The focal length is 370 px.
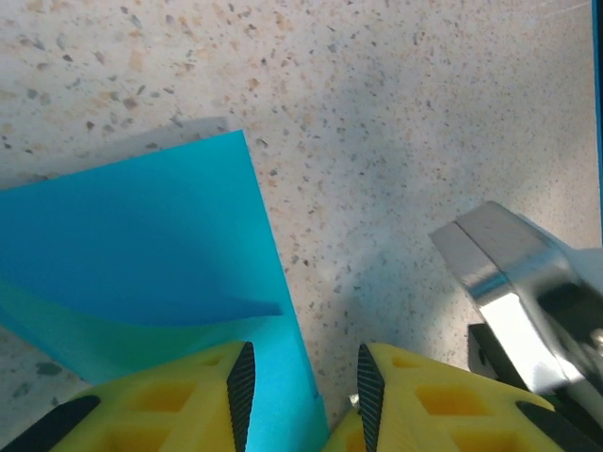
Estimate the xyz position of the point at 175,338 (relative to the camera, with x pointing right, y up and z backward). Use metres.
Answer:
(-0.035, -0.031, -0.100)

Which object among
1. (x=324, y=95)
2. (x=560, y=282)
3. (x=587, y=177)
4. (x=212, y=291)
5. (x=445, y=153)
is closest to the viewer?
(x=560, y=282)

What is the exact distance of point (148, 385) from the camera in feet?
0.22

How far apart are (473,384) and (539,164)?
0.31 meters

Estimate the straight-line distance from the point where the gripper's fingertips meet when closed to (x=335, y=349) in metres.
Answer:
0.06

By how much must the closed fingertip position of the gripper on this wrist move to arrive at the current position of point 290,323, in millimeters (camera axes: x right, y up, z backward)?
(-5, 0, -36)

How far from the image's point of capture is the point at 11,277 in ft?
0.25

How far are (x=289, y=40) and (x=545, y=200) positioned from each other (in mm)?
298

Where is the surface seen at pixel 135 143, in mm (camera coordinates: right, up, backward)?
(-44, 21, -96)

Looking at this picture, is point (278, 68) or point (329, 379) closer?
point (278, 68)

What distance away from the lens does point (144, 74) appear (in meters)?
0.10

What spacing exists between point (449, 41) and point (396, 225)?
0.373 feet

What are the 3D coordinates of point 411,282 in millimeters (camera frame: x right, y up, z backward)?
(55, -28, -184)

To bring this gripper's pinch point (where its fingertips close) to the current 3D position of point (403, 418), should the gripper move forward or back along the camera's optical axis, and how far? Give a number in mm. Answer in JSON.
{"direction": "back", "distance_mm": 35}

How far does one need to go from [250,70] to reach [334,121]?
41 millimetres

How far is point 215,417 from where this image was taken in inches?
2.38

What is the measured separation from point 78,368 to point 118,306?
0.053 ft

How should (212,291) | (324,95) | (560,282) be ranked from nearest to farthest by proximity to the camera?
1. (560,282)
2. (212,291)
3. (324,95)

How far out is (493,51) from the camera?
243 mm

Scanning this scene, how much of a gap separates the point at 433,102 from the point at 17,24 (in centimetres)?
17.6

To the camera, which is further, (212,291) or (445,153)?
(445,153)

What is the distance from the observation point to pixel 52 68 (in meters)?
0.08

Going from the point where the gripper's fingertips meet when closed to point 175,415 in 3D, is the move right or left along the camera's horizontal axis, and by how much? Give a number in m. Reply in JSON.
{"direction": "left", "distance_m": 0.021}

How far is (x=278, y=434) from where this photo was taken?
0.13 m

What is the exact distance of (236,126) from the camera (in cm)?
11.6

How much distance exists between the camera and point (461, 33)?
212 mm

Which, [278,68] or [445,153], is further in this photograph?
[445,153]
